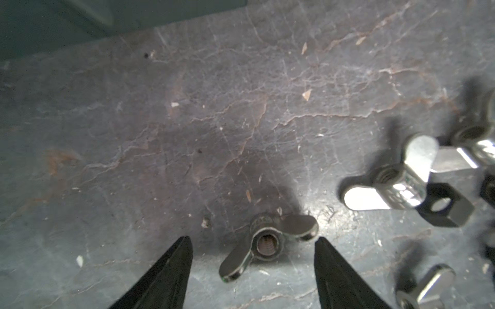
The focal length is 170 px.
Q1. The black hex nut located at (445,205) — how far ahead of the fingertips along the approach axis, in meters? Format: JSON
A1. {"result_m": 0.012}

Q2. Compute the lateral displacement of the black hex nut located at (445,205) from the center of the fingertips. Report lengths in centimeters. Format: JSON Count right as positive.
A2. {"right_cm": 11.2}

